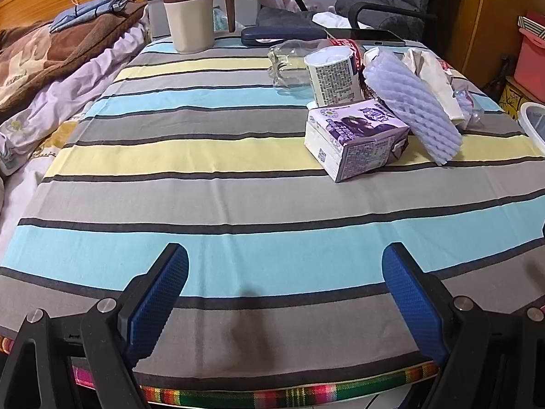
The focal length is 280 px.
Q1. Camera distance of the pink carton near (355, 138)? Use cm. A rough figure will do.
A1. It's 20 cm away.

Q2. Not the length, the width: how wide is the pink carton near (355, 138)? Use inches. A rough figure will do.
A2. That'd be about 3 in.

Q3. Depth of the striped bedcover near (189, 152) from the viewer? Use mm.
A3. It's about 233 mm away.

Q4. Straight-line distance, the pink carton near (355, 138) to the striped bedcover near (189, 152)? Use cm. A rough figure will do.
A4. Close to 14 cm.

